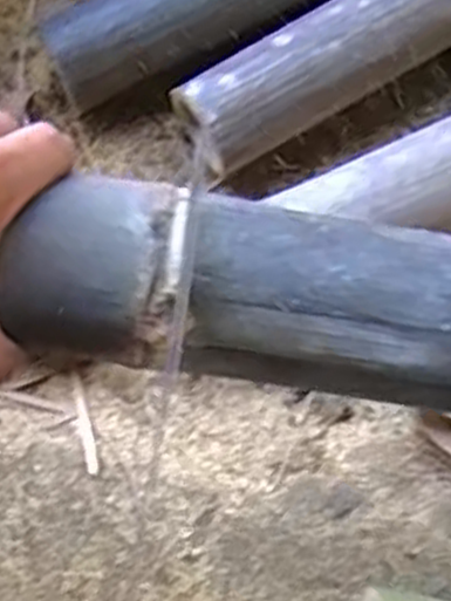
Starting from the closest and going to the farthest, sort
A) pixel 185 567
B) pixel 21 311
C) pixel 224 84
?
pixel 21 311 < pixel 185 567 < pixel 224 84

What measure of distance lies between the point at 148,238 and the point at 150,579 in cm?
27.4

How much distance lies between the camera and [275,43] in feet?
2.071

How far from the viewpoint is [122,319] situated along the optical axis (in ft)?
1.125

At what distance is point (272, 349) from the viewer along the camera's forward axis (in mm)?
355

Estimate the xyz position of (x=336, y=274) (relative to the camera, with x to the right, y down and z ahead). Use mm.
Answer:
(42, -10, 354)

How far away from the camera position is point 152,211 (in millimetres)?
350

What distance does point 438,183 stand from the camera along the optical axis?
0.591 metres

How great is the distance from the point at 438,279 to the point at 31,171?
15.9 cm

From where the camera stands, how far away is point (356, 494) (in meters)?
0.567

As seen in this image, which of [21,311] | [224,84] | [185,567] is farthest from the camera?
[224,84]

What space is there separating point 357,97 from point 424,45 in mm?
57

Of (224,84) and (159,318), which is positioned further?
(224,84)

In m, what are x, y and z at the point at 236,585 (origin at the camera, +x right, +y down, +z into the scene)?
(0.006, 0.166, 0.543)

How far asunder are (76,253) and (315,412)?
0.993 ft

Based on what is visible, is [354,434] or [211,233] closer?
[211,233]

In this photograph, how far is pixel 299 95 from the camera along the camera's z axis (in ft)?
2.068

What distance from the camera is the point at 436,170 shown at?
0.592 m

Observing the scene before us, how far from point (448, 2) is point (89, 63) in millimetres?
246

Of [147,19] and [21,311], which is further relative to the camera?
[147,19]

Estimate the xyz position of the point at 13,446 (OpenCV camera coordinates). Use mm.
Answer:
(-132, 91, 572)

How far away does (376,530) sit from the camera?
55.8 cm
